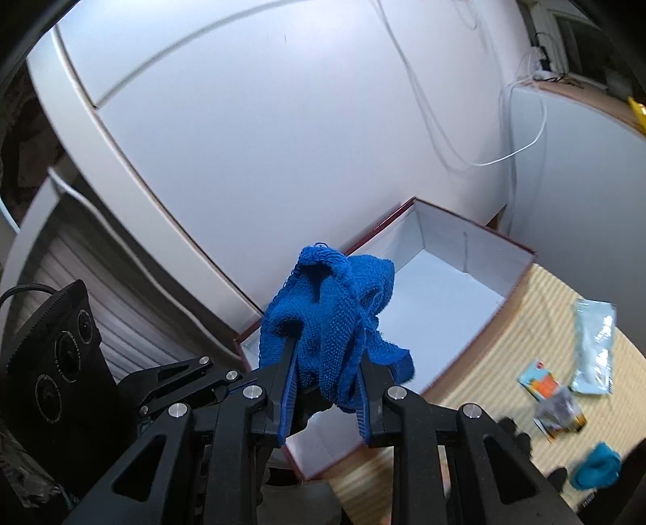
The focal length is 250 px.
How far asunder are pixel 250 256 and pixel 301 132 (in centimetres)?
14.8

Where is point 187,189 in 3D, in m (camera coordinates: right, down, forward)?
(-0.132, -0.088, 0.202)

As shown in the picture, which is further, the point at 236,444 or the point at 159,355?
the point at 159,355

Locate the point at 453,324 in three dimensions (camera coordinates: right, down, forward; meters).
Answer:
(0.163, 0.056, 0.287)

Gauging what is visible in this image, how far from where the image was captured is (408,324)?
31.5 cm

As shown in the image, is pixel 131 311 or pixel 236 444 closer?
pixel 236 444

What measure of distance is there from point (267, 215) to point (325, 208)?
0.234ft

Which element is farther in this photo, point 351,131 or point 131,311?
point 131,311

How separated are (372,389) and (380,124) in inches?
11.48

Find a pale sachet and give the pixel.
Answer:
(596, 343)

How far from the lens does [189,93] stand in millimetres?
152

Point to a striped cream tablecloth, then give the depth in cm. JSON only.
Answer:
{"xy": [505, 355], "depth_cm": 22.8}

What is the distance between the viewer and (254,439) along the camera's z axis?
0.063 meters

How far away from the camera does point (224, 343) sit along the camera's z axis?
0.326 metres

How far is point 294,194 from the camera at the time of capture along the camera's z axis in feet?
0.857

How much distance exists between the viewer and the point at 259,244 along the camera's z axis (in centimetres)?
27.3

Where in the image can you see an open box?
(521, 275)

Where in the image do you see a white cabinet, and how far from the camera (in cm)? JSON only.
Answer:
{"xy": [263, 141], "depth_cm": 21.3}

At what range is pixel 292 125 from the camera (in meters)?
0.217

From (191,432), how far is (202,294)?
8.99 inches

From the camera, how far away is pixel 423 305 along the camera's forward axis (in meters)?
0.323
